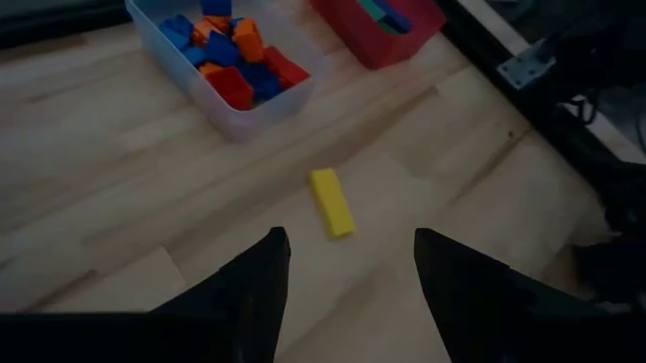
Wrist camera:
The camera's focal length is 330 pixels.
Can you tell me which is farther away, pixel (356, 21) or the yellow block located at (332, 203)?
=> pixel (356, 21)
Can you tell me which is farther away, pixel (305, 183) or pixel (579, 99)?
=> pixel (579, 99)
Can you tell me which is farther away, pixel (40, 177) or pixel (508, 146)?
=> pixel (508, 146)
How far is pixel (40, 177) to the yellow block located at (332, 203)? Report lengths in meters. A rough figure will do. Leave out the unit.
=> 0.26
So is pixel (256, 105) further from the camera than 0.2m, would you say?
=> Yep.
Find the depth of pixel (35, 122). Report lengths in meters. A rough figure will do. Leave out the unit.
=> 0.29
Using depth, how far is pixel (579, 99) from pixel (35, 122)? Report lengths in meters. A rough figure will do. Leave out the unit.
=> 0.74
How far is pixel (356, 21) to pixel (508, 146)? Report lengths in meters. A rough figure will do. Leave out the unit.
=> 0.28
